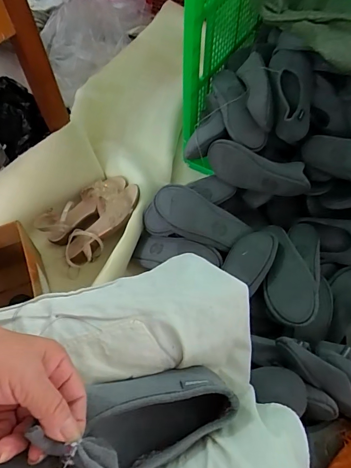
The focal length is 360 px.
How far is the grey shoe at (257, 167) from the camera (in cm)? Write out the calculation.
Opposite edges: (207, 156), (310, 187)
Physical size parallel to the image plane ≈ 24.4 cm
Apparent size = √((310 − 207)² + (187 − 156)²) = 108 px
Distance = focal length × physical size / apparent size = 360 × 24.4 / 108 = 81.3 cm
